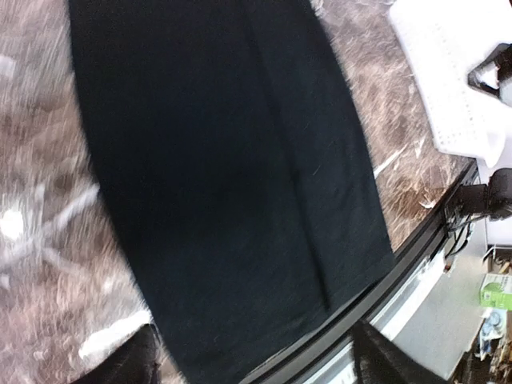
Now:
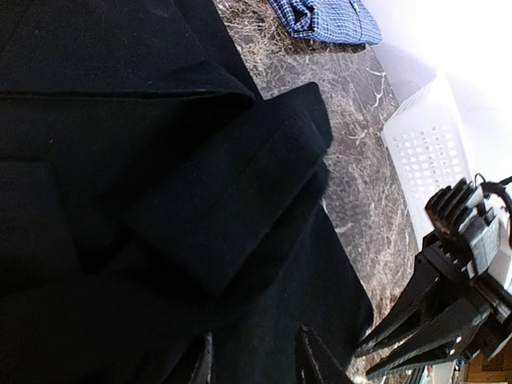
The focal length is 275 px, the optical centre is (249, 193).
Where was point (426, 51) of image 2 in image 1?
out of view
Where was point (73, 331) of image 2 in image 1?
on the gripper
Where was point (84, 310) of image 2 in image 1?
on the gripper
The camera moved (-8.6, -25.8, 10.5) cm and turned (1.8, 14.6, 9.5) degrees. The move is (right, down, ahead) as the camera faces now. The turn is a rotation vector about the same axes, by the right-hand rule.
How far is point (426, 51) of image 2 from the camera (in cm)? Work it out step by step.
Same point in image 1: out of view, so can't triangulate
Depth by eye ≈ 42.6 cm
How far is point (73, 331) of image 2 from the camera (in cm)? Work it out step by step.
Same point in image 1: it moves with the camera, so can't triangulate
Depth by eye ≈ 6.3 cm
